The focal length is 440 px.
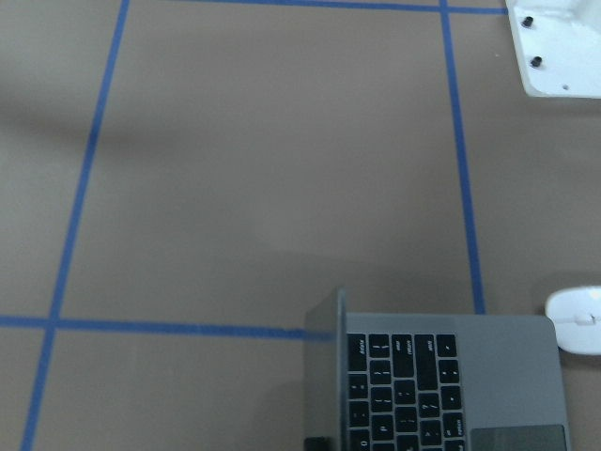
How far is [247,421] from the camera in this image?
0.38 meters

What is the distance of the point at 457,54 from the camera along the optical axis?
0.51 m

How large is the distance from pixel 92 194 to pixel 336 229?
25.4 cm

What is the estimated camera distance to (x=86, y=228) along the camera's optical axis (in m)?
0.44

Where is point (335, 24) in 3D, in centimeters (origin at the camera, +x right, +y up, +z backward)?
(4.3, 24.9, -53.6)

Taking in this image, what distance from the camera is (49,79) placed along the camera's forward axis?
501 millimetres

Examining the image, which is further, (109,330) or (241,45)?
(241,45)

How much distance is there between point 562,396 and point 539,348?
42 millimetres

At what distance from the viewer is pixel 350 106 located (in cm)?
49.2

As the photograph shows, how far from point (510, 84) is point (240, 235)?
1.147 ft

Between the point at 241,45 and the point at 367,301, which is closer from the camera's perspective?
the point at 367,301

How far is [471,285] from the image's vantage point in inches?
16.43

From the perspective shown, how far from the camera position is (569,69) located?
0.49m

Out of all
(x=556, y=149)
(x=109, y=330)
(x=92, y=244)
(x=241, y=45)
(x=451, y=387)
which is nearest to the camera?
(x=451, y=387)

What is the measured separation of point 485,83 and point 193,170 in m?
0.34

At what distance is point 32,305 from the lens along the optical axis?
0.41 meters

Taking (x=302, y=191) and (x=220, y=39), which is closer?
(x=302, y=191)

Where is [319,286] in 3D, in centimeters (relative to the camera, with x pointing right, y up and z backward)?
(1.8, -5.6, -41.6)

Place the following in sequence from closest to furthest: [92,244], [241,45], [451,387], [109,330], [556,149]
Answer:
[451,387] → [109,330] → [92,244] → [556,149] → [241,45]

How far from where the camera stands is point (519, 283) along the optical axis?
41.6cm

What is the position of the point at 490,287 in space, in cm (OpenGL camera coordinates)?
(18.1, -5.8, -41.6)

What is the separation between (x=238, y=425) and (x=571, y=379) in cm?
29.7

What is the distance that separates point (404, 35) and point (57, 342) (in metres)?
0.50
